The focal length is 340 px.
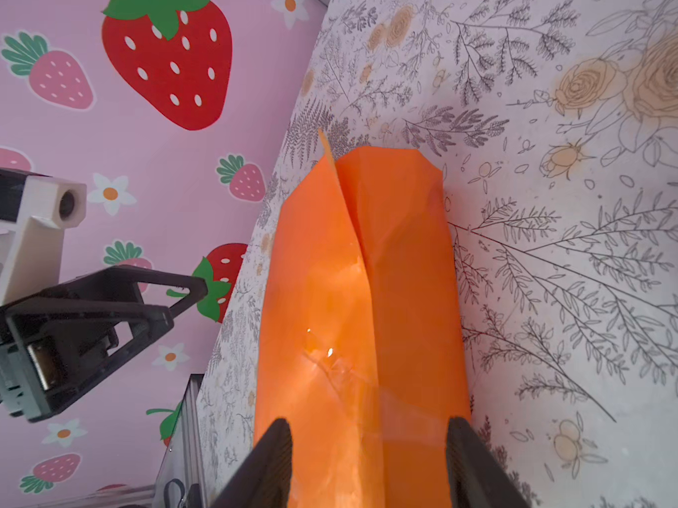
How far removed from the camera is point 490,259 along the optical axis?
19.8 cm

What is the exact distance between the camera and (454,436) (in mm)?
85

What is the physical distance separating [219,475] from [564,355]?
51.1 cm

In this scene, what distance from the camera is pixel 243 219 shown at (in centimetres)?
65.7

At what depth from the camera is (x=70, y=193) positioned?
25.0 centimetres

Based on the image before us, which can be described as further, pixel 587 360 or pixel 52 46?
pixel 52 46

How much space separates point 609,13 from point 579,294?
0.466 ft

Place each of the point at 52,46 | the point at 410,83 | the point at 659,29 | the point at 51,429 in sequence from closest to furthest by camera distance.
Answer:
1. the point at 659,29
2. the point at 410,83
3. the point at 52,46
4. the point at 51,429

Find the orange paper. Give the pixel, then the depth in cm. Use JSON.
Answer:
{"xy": [362, 293], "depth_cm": 17.0}

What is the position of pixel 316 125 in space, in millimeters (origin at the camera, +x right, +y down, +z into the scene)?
(-29, -165, 462)

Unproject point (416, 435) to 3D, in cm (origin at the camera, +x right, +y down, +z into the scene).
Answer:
(3.7, 7.9, 15.5)

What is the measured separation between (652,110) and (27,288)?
355 millimetres

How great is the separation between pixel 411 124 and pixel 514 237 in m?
0.15

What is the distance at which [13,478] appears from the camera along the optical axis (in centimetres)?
66.5

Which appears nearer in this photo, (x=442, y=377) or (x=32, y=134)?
(x=442, y=377)

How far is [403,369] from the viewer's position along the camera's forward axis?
0.16 m

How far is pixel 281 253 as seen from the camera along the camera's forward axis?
23.9 centimetres

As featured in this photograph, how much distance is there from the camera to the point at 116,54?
495mm
